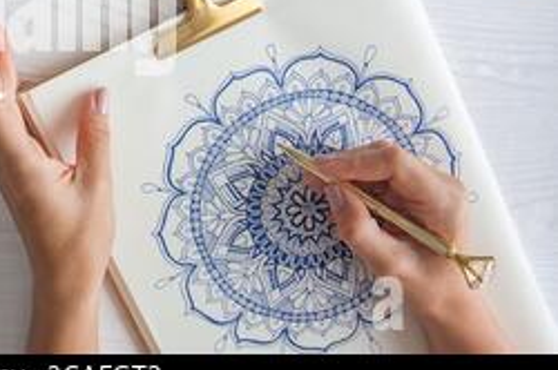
| the gold pen size along longest axis (millimeters) | 140 |
